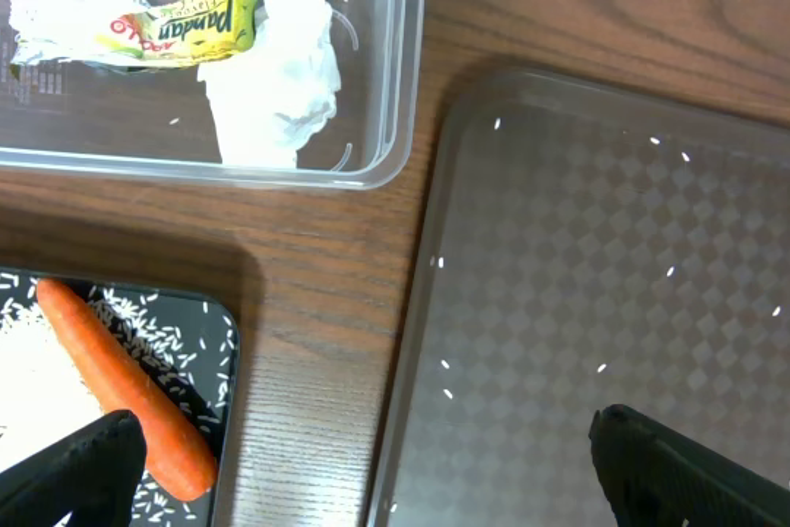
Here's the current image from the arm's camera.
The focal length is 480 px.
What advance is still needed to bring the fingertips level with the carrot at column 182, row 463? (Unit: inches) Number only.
4.1

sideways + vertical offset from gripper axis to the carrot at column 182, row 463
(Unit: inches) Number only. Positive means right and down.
-3.8, 5.1

